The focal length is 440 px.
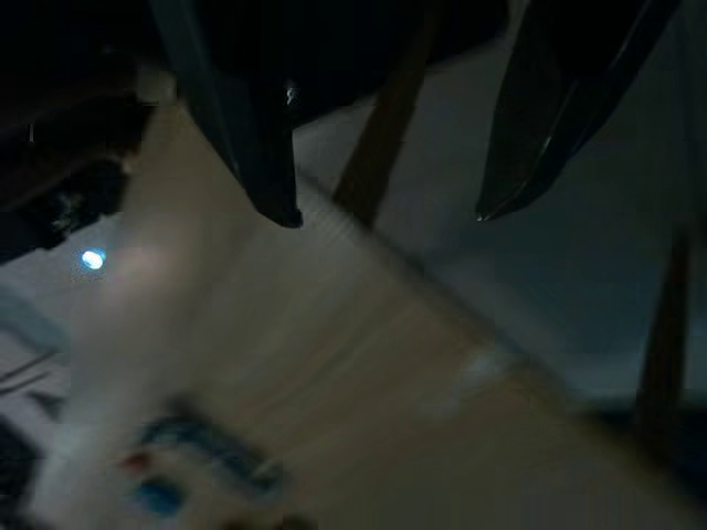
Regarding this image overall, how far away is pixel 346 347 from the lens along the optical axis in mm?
268

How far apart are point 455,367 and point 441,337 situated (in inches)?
0.91

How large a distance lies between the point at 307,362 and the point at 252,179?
224mm

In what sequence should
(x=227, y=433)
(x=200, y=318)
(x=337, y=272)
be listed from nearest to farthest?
(x=337, y=272), (x=200, y=318), (x=227, y=433)

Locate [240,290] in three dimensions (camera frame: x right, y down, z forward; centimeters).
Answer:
(-7.0, 1.3, 27.0)

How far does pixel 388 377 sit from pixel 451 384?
0.039 meters

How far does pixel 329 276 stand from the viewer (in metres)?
0.237

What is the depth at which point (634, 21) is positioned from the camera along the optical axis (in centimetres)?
6.0

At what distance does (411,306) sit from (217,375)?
191mm

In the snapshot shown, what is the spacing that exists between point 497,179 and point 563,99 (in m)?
0.029

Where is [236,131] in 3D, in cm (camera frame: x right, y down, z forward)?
(-1.9, -2.2, 7.0)

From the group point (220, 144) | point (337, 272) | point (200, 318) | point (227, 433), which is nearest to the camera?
point (220, 144)

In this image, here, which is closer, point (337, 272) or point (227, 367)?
point (337, 272)

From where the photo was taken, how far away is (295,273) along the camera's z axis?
244mm

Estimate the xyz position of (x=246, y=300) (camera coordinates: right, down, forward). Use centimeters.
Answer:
(-6.7, 1.9, 27.4)

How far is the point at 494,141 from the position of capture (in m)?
0.099

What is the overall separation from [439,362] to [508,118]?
0.182 m

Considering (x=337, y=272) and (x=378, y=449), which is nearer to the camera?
(x=337, y=272)

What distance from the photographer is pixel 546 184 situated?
89 millimetres

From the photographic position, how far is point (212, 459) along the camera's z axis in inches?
16.75

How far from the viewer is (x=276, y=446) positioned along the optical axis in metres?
0.382

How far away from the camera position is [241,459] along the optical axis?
415 mm

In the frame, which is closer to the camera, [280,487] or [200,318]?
[200,318]
